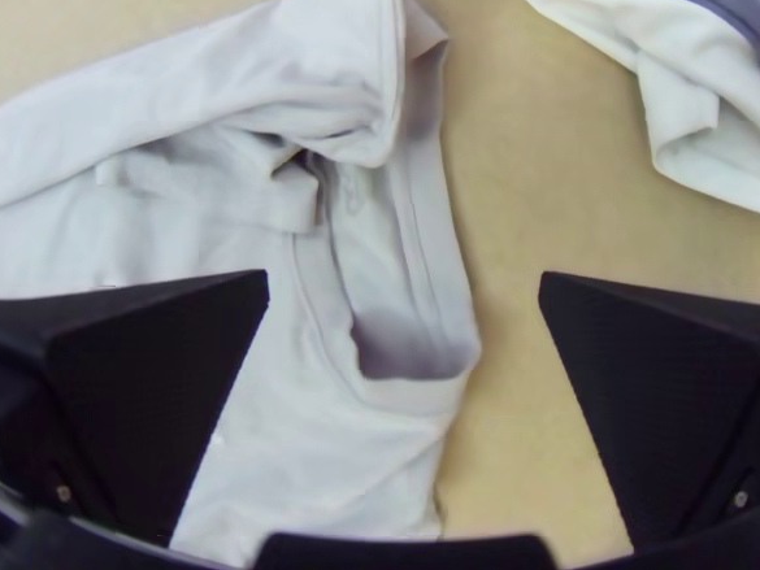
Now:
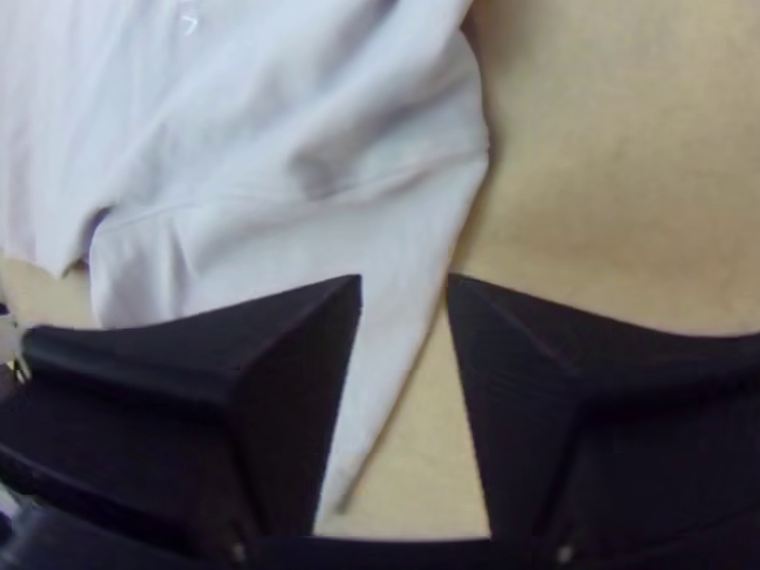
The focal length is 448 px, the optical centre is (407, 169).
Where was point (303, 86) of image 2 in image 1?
[322, 487]
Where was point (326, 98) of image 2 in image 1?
[341, 495]
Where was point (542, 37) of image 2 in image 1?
[467, 468]
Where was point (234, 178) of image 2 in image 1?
[281, 524]
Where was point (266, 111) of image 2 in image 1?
[298, 496]
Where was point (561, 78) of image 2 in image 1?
[478, 485]
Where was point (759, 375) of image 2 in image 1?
on the gripper
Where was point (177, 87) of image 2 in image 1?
[213, 467]
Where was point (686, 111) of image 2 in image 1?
[546, 488]
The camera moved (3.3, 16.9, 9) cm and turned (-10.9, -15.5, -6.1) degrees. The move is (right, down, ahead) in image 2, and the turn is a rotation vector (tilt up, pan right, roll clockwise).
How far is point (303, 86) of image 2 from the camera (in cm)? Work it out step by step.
Same point in image 1: (322, 487)
Lens distortion: too large to triangulate
Estimated depth: about 15.7 cm
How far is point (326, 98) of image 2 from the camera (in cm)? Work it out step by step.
Same point in image 1: (341, 495)
Lens distortion: too large to triangulate
Estimated depth: about 15.4 cm
